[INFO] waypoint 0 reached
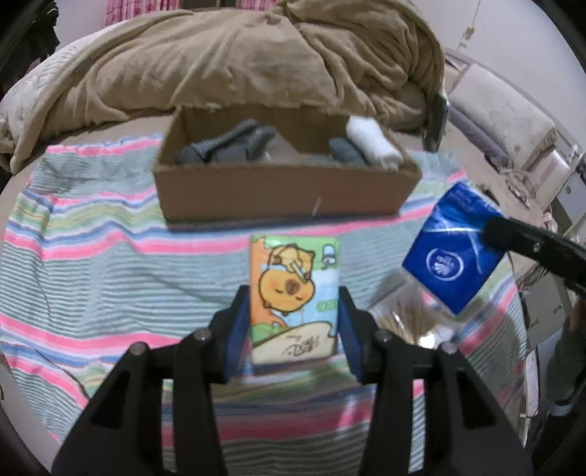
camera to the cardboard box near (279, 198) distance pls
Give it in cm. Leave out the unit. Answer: 19.0
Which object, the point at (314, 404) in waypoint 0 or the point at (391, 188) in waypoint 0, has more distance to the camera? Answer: point at (391, 188) in waypoint 0
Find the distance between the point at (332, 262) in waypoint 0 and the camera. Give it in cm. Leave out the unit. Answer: 10.6
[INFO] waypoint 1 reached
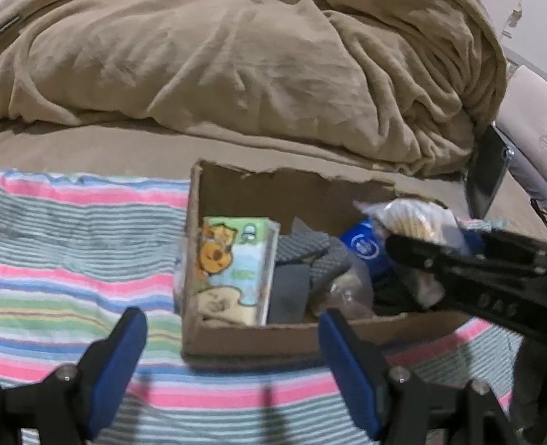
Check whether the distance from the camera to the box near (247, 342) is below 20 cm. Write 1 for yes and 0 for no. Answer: 1
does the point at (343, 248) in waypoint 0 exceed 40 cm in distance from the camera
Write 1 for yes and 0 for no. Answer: 0
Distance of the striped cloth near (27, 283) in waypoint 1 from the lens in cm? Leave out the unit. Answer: 16.4
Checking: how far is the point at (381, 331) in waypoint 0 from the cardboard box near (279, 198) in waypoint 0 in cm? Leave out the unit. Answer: 14.0
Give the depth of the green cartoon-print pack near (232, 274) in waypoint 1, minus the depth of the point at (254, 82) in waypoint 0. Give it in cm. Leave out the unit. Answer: -18.0
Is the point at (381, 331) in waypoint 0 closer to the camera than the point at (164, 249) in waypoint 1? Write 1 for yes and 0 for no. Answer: 1
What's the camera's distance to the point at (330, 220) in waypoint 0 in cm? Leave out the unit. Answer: 22.3
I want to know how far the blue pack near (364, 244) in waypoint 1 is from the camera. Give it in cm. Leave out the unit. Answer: 24.9
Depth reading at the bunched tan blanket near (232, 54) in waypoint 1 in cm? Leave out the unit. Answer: 33.6
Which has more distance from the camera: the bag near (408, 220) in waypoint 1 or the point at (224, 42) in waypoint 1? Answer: point at (224, 42) in waypoint 1
